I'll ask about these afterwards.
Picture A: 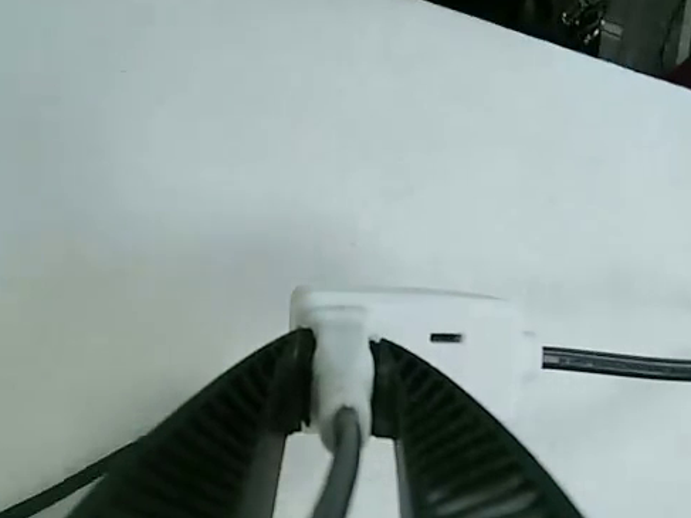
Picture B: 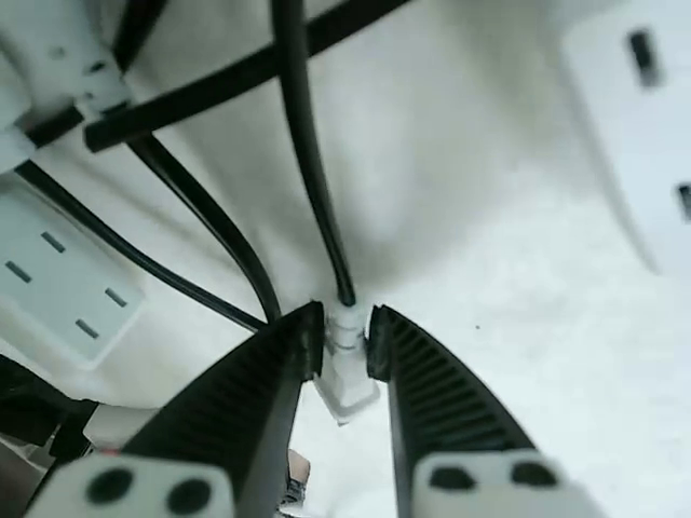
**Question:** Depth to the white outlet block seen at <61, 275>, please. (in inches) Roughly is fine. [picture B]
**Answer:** Around 5 inches.

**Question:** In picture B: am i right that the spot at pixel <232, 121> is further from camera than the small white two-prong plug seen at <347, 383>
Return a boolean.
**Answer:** False

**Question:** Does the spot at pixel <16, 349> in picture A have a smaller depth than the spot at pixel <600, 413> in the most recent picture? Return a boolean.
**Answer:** False

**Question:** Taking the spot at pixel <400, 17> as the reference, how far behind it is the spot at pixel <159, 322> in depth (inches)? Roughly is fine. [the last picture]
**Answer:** Around 4 inches.

